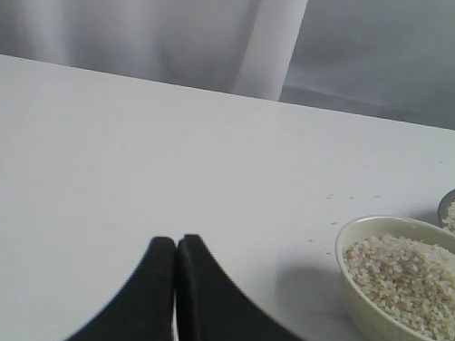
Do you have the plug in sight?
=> no
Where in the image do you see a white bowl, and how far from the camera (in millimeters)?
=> column 378, row 318, 281 millimeters
